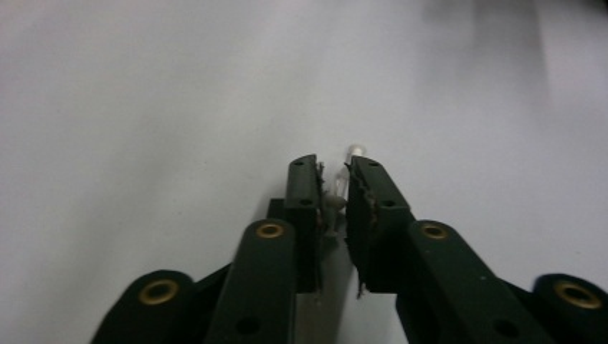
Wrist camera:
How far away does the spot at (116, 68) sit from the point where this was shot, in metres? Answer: roughly 0.133 m
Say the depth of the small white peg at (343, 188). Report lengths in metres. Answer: roughly 0.102 m
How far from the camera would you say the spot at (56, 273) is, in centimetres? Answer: roughly 9.1 cm
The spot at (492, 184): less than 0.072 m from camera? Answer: nope
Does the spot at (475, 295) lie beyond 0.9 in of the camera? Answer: yep
